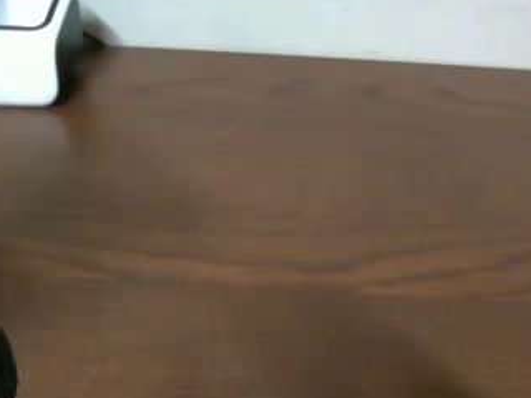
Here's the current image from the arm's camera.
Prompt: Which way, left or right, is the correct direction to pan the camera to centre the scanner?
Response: left

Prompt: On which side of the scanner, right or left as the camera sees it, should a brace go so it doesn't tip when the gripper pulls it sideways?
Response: right

